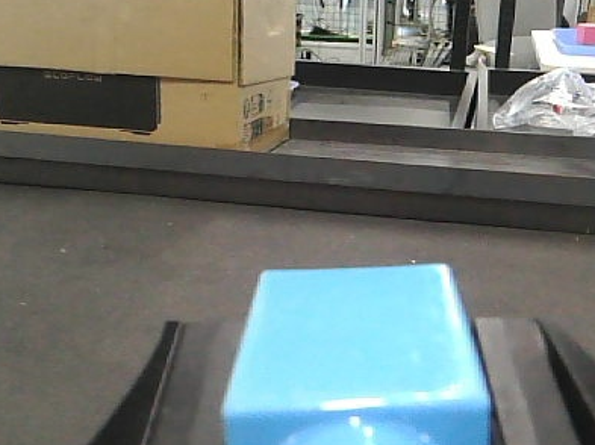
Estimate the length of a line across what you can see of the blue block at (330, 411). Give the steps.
Real size ≈ 3.0 cm
Endpoints: (224, 411), (492, 411)
Size in pixels = 492 - 224 = 268 px
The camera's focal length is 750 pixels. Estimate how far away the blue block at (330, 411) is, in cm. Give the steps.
Depth = focal length * real size / size in pixels = 750 * 3.0 / 268 = 8.4 cm
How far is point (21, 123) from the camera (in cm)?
100.6
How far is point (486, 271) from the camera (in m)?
0.810
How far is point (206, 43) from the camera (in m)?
0.933
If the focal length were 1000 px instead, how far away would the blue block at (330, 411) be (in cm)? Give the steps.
Depth = focal length * real size / size in pixels = 1000 * 3.0 / 268 = 11.2 cm
